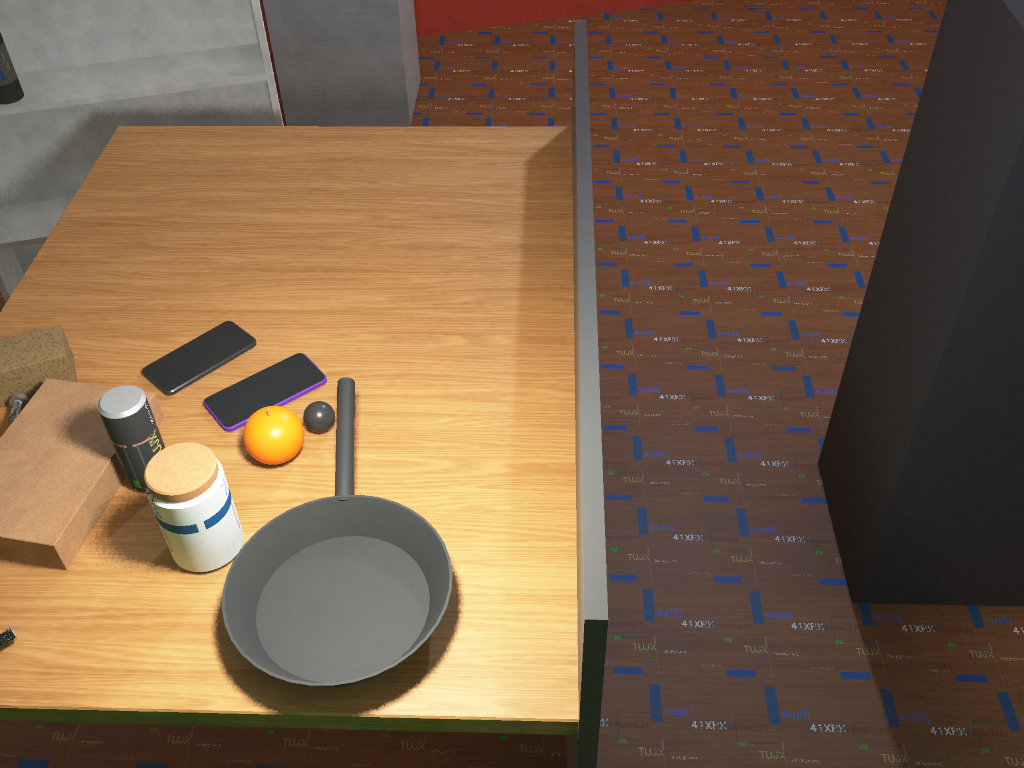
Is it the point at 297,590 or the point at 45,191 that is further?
the point at 45,191

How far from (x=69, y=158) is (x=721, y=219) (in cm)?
166.7

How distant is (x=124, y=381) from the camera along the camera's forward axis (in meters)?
1.358

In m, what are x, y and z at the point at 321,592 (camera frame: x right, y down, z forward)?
(-0.207, 0.227, 1.100)

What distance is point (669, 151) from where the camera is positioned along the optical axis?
10.076ft

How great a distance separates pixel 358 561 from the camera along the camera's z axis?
1.129 meters

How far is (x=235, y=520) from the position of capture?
112.0cm

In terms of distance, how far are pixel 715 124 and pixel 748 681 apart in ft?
6.416

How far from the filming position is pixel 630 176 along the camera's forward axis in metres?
2.974

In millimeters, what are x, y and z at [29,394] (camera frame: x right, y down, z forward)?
(-634, 14, 1329)

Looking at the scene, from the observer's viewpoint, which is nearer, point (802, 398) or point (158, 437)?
point (158, 437)

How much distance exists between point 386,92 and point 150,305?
183.9cm

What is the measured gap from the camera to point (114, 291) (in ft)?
4.925

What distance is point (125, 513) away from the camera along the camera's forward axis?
3.908ft

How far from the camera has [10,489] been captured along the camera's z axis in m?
1.162

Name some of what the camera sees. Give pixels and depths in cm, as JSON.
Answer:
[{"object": "bolt", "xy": [17, 405], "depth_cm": 130.4}, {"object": "ball", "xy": [319, 416], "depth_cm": 125.4}]

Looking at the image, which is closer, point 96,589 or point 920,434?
point 96,589

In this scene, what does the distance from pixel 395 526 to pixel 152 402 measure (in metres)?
0.373
